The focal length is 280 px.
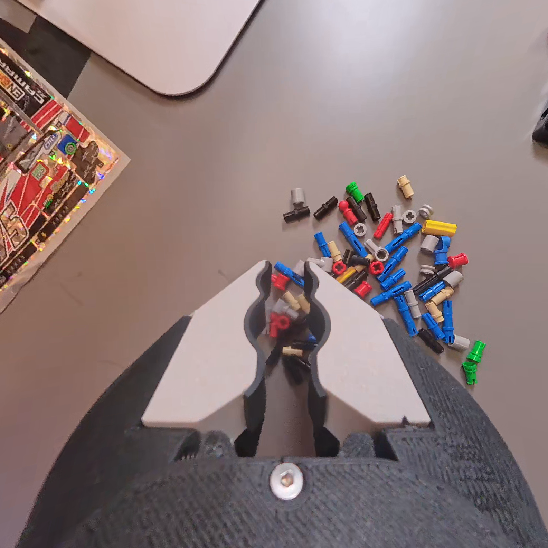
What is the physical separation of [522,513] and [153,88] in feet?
0.802

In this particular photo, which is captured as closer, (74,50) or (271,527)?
(271,527)

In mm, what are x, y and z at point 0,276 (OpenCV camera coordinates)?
(-184, 3, 200)

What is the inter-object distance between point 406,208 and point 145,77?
0.182 m

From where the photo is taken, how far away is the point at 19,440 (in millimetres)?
193

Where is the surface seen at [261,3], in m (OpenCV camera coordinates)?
(-0.006, -0.166, 0.183)

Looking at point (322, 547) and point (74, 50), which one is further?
point (74, 50)

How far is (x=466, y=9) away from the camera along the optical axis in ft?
0.532

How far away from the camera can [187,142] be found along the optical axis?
18.6 cm

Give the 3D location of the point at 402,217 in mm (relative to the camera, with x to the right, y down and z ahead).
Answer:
(75, -32, 157)

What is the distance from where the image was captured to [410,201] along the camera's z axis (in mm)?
161

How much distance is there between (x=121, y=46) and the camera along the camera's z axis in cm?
19.3

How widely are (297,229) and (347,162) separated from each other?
0.050 meters

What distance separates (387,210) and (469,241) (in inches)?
1.95

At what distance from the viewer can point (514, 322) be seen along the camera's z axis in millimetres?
147

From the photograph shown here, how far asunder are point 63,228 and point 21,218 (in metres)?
0.032

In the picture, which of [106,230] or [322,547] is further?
[106,230]

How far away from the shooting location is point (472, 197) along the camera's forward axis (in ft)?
0.510

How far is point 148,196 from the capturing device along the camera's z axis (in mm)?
188

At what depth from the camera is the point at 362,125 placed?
6.63 inches

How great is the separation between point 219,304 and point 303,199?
92 mm
